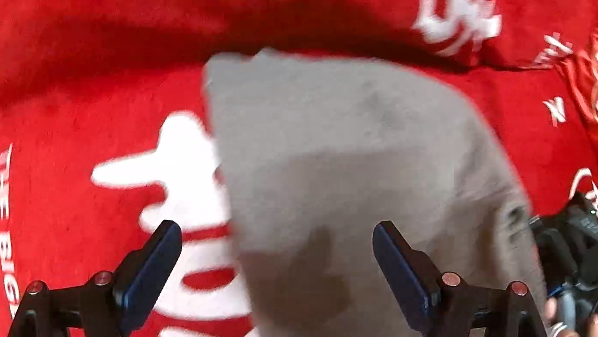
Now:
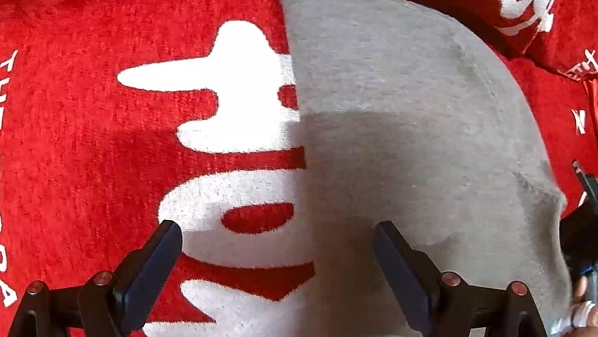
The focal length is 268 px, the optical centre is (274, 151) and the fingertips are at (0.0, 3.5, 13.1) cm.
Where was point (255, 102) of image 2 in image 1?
[196, 185]
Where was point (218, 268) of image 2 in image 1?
[185, 318]
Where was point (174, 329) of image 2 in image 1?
out of view
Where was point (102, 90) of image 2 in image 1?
[81, 183]
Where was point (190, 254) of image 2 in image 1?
[162, 308]
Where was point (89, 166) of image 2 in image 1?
[79, 246]
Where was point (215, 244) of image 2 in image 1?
[179, 301]
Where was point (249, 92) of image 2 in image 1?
[190, 177]
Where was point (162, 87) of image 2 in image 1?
[125, 182]
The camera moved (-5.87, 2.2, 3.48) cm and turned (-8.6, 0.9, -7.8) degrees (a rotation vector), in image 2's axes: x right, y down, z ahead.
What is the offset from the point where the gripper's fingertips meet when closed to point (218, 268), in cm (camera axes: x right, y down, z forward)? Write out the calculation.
Same point in image 1: (185, 318)
Lens distortion: too large to triangulate
Depth by eye ≈ 17.1 cm
Right of the camera ≈ -4.0 cm
Down from the camera ≈ 8.1 cm
Offset = (right, down, depth) - fingertips = (-4.0, 8.1, 17.1) - (0.0, 3.5, 13.1) = (-4.0, 4.6, 4.0) cm
Between the fingers? no
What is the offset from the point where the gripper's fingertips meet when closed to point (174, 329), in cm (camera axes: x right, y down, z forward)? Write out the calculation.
Same point in image 1: out of view, so can't triangulate
Depth by eye ≈ 16.0 cm
Right of the camera ≈ -7.7 cm
Down from the camera ≈ 13.5 cm
Offset = (right, down, depth) - fingertips = (-7.7, 13.5, 16.0) - (0.0, 3.5, 13.1) = (-7.7, 10.0, 2.9) cm
Between the fingers? no
